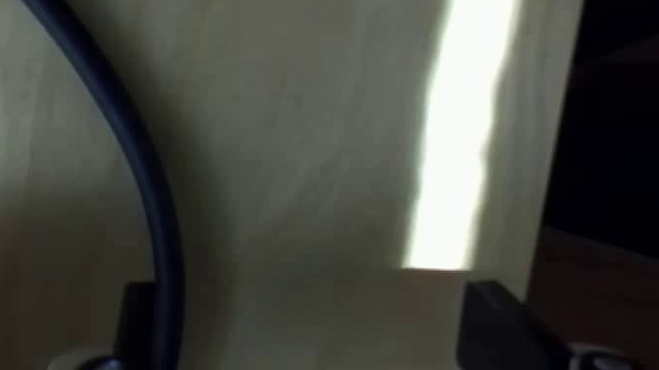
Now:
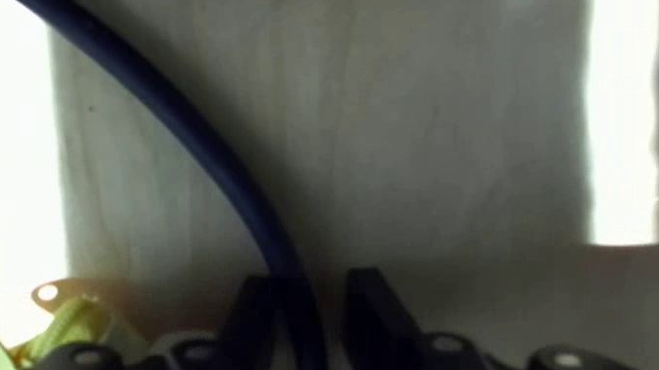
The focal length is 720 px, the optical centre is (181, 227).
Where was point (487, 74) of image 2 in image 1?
[338, 56]
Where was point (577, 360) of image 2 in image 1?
on the gripper
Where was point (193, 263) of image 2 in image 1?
[27, 184]
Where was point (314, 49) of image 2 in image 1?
[175, 2]
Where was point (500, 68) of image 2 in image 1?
[351, 53]
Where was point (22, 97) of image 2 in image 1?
out of view
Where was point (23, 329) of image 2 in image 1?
out of view
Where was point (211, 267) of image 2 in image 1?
[44, 191]
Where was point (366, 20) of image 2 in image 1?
out of view
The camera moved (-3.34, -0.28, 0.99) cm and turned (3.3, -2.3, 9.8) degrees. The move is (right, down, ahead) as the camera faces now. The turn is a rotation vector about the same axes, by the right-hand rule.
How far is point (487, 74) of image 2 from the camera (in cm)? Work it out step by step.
In image 1: (338, 56)
Lens distortion: small
Without the rotation = (338, 56) rotated by (-3.3, 2.3, -9.8) degrees = (338, 71)
Disparity in x = 338 - 487 = -149 px
Pixels from centre = 338 - 181 = 157 px
Depth = (focal length × move right - pixels from centre × move ahead) / disparity = (720 × (-3.34) - 157 × 0.99) / (-149) = (-2404.8 - 155.43) / (-149) = -2560.23 / (-149) = 17.2 cm
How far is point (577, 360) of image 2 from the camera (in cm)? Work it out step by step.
In image 1: it moves with the camera, so can't triangulate
Depth ≈ 11.9 cm
